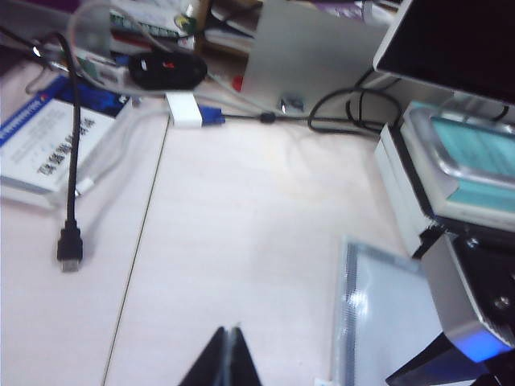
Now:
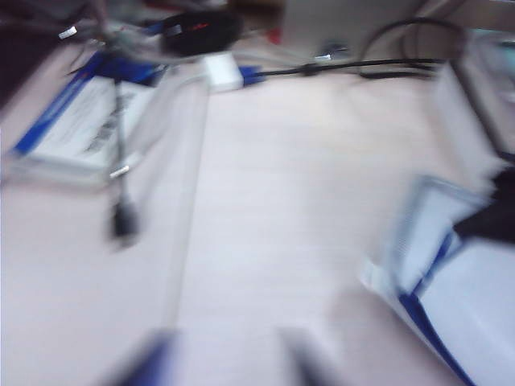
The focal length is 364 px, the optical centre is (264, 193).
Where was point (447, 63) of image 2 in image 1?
[385, 127]
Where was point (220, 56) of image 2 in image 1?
[183, 95]
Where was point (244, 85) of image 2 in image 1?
[203, 125]
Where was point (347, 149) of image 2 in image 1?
[295, 194]
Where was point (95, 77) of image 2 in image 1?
[54, 101]
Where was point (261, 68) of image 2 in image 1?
[221, 111]
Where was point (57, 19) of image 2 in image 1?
[21, 40]
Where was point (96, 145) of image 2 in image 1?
[47, 168]
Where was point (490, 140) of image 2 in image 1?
[418, 198]
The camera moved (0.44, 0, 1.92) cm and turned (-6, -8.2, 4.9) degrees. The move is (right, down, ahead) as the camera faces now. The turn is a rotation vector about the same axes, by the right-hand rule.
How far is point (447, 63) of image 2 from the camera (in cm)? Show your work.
Match in image 1: (385, 127)
Lens distortion: small
Without the rotation = (385, 127) rotated by (6, 8.2, -4.9) degrees = (442, 68)
Shift in x = 442 - 447 = -5 px, too small to triangulate
Estimated depth: about 49.7 cm
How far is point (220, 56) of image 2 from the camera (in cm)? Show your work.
Match in image 1: (183, 95)
Lens distortion: small
Without the rotation = (183, 95) rotated by (6, 8.2, -4.9) degrees = (225, 61)
Shift in x = 225 - 220 = 5 px, too small to triangulate
Estimated depth: about 49.2 cm
